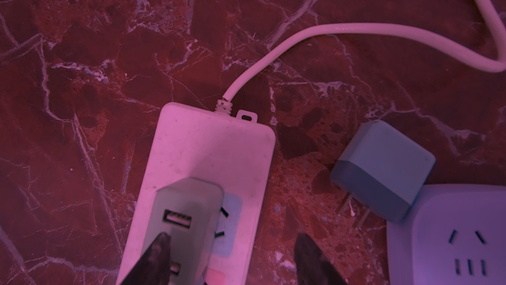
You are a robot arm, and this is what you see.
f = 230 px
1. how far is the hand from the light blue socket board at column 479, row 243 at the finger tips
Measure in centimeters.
14.1 cm
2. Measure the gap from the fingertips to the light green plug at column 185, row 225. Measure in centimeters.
2.0 cm
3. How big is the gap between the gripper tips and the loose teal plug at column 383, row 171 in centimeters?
10.4 cm
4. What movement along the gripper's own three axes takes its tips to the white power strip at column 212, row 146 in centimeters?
left by 1.0 cm; up by 0.1 cm; forward by 6.3 cm
